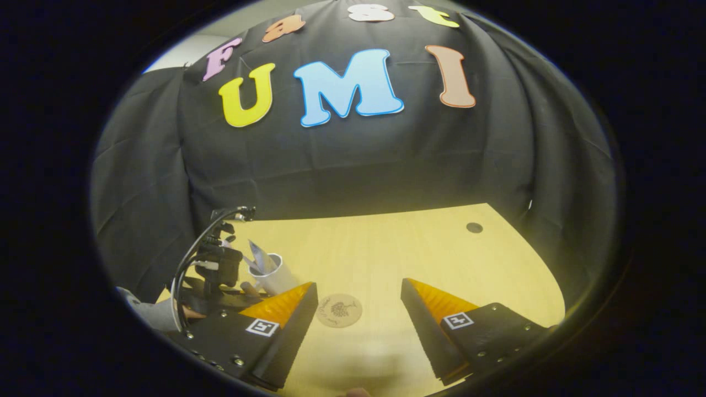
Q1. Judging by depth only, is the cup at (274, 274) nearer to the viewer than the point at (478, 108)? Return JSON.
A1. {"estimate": true}

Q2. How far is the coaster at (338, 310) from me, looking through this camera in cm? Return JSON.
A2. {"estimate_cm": 28}

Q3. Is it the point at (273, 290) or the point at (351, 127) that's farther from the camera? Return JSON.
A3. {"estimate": "point at (351, 127)"}

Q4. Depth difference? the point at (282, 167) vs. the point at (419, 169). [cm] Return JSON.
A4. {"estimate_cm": 9}

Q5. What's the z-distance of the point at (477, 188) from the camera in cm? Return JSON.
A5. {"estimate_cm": 53}

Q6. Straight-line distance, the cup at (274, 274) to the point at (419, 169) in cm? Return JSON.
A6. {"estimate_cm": 52}

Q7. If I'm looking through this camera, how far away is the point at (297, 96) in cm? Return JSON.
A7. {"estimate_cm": 50}

